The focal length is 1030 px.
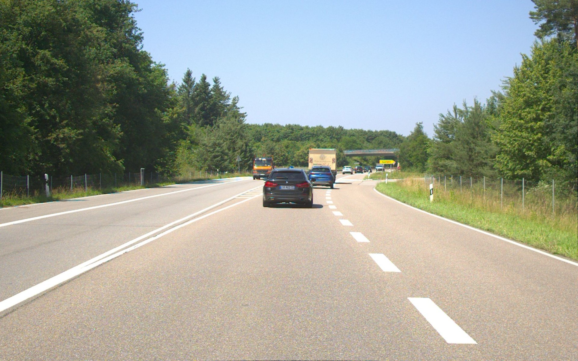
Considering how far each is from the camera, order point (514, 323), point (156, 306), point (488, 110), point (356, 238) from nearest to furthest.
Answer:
point (514, 323) → point (156, 306) → point (356, 238) → point (488, 110)

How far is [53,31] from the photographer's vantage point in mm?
64850

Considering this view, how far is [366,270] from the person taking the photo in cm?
1500

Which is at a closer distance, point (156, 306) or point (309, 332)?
point (309, 332)

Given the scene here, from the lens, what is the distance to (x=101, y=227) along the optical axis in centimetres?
2410

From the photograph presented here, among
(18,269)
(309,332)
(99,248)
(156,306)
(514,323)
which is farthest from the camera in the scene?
(99,248)

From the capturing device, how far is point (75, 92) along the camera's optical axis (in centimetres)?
6545

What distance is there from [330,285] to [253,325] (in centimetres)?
346

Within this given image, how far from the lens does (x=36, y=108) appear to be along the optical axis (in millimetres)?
63369

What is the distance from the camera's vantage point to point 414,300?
11.6m

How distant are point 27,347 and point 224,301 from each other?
10.7 ft

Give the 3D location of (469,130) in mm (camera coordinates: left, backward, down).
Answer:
(-14086, -79811, -3594)

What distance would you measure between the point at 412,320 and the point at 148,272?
5237 mm

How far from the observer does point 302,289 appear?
12586 millimetres

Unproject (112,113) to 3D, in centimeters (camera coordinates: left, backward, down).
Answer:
(1311, -7730, -469)

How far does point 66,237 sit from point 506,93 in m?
57.0

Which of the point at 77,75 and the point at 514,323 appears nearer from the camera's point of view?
the point at 514,323

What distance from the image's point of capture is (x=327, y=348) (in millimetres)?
8567

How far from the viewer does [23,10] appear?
2551 inches

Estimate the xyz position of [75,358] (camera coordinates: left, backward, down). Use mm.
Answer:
(1648, -8024, 1407)

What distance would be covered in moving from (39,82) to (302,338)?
56.9 m

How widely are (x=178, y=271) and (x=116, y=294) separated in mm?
2637
